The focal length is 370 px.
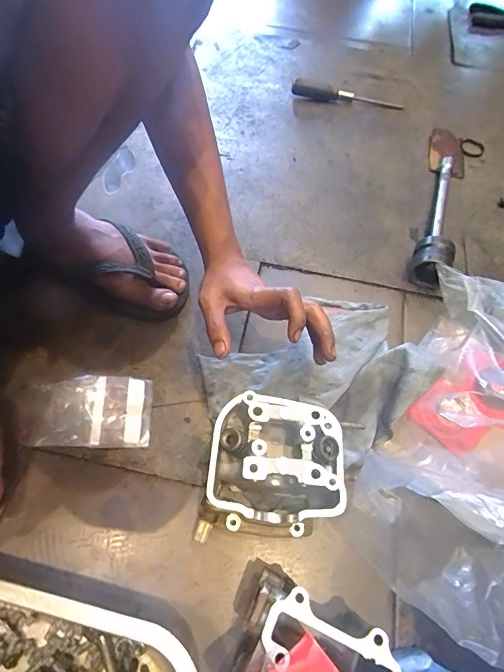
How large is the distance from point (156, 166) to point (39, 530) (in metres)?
0.53

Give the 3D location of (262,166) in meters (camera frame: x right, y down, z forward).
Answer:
(0.017, -0.286, 0.633)

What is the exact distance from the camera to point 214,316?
354mm

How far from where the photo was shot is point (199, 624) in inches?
13.47

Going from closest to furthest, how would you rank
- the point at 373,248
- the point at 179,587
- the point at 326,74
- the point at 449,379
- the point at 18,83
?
the point at 18,83, the point at 179,587, the point at 449,379, the point at 373,248, the point at 326,74

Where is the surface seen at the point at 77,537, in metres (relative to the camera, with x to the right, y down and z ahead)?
(-0.172, 0.198, 0.367)

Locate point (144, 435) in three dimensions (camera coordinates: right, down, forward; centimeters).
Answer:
(-11.7, 10.9, 40.8)

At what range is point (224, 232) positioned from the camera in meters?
0.40

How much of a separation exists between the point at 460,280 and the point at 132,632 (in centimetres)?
48.4

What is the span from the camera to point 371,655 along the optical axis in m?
0.27

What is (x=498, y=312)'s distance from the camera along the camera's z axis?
1.394ft

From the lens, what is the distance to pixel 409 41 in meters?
0.87

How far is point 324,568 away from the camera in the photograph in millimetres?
377

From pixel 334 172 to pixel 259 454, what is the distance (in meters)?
0.51

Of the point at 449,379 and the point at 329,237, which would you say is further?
the point at 329,237

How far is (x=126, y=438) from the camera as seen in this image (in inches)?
15.79

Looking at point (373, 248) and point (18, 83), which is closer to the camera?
point (18, 83)

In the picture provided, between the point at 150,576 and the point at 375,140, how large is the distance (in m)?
0.73

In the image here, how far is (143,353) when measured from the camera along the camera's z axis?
46.2cm

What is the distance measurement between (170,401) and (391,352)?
0.839 ft

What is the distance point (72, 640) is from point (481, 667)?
0.34 meters

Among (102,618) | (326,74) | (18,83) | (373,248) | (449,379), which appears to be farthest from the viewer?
(326,74)

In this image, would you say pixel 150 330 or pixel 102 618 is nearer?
pixel 102 618
